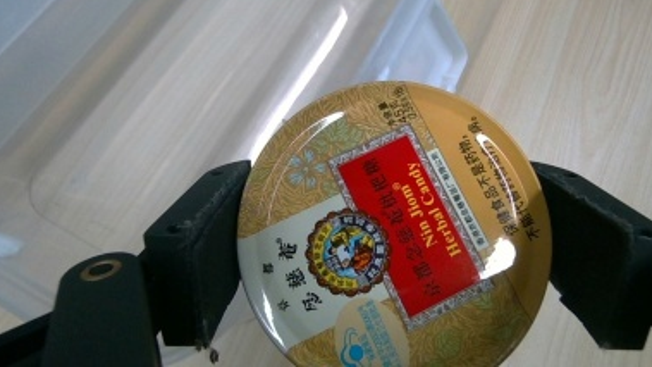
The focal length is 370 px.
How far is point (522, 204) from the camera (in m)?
0.08
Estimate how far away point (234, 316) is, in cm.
20.9
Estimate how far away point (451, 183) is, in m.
0.08
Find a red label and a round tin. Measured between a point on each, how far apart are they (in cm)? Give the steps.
Red label: pixel (386, 176), depth ≈ 7.8 cm
Round tin: pixel (396, 233), depth ≈ 7.6 cm
Difference in the image plane ≈ 1.2 cm
Depth difference = 7.8 - 7.6 = 0.2 cm
Distance = √(difference in the image plane² + depth difference²) = √(1.2² + 0.2²) = 1.2 cm
